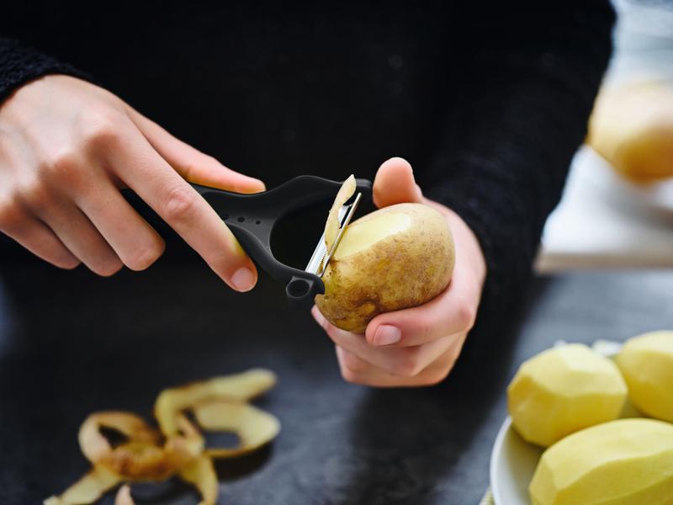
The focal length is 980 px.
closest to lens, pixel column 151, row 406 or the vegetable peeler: the vegetable peeler
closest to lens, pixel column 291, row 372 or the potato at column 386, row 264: the potato at column 386, row 264
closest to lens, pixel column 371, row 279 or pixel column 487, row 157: pixel column 371, row 279
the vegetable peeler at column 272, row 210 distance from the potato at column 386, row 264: 6.6 centimetres
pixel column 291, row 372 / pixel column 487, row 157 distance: 20.8 centimetres
